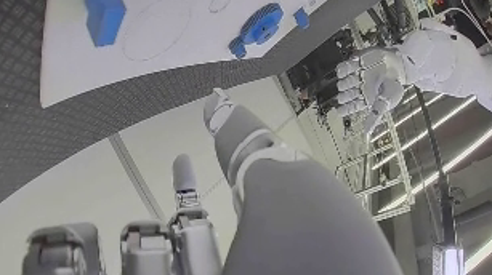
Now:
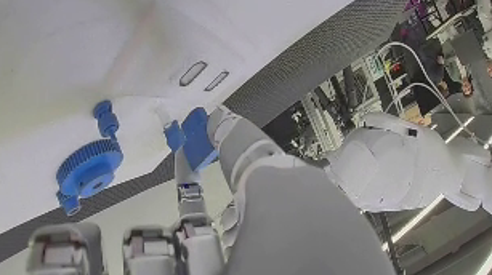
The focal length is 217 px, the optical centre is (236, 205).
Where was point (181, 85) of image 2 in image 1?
out of view
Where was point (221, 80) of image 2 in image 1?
out of view
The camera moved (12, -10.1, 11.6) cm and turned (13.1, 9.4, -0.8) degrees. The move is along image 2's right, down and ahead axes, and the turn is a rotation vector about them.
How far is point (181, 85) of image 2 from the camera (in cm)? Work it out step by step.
Match in image 1: out of view, so can't triangulate
Depth by eye: about 15.9 cm
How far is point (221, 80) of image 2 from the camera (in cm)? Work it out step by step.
Match in image 1: out of view, so can't triangulate
Depth by eye: about 19.0 cm
